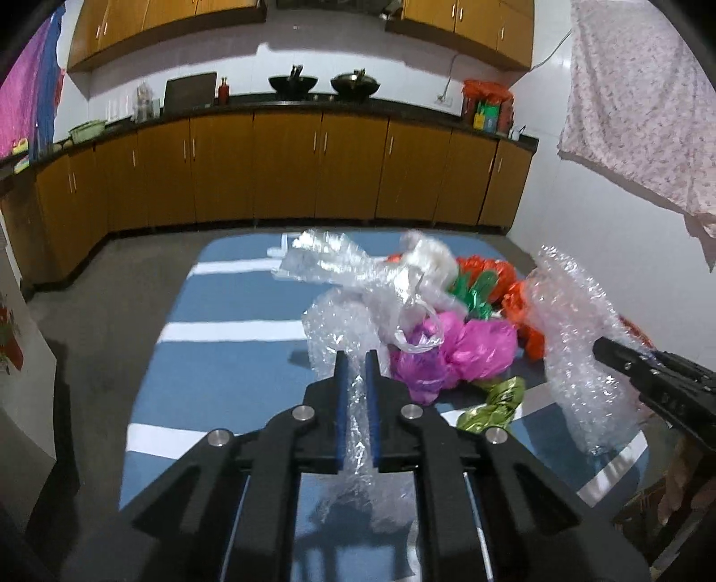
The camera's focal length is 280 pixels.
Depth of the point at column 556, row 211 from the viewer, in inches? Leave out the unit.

57.4

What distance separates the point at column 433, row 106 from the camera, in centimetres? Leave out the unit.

176.0

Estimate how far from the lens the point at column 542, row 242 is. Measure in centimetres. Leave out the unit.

163.5

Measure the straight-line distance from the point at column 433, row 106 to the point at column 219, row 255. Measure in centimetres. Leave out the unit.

214.4

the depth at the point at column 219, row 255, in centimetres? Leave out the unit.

38.6

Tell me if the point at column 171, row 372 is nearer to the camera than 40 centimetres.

Yes

